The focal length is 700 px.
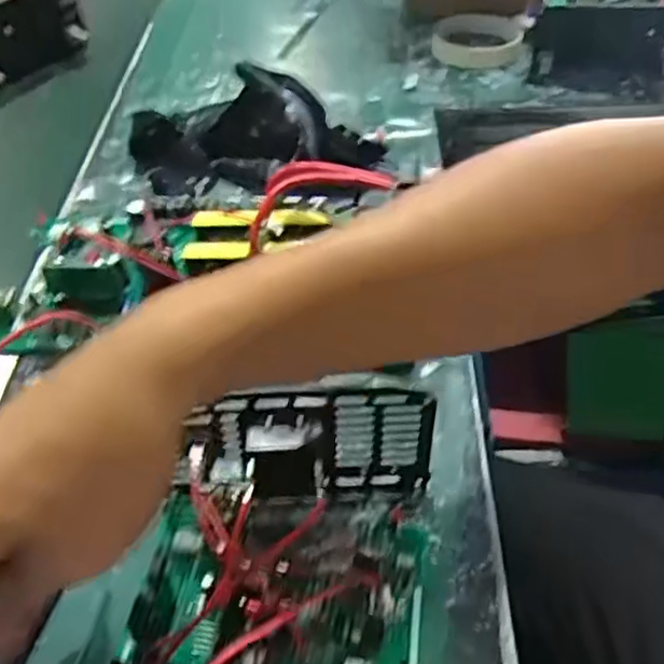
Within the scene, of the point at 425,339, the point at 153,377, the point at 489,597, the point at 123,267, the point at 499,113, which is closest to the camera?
the point at 153,377

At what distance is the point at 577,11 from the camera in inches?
23.10

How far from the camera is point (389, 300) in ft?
0.85

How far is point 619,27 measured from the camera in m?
0.61

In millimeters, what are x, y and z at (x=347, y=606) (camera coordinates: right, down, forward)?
(7, 123, 315)

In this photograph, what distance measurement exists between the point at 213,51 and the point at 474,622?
594 mm

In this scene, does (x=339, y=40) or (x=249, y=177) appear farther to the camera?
(x=339, y=40)

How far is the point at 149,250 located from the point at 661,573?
0.43 m

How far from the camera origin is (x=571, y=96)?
2.035 feet

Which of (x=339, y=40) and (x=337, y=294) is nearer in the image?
(x=337, y=294)

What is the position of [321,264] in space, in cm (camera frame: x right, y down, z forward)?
(-0.4, -2.3, 24.3)

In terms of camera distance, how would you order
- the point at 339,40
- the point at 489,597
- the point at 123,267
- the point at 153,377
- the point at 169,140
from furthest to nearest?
the point at 339,40 > the point at 169,140 > the point at 123,267 > the point at 489,597 > the point at 153,377

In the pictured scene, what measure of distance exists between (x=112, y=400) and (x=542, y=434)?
3.024 ft

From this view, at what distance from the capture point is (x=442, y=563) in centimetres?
33.0

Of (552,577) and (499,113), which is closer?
(552,577)

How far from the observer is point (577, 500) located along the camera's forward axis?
23.00 inches

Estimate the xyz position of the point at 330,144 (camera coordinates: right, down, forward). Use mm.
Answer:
(-1, -140, 525)

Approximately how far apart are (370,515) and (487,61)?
0.48 m

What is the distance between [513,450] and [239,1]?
28.08 inches

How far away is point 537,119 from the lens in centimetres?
61.7

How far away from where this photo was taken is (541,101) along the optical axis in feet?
2.02

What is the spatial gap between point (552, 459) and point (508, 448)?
0.07 meters

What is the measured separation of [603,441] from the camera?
1.03 m
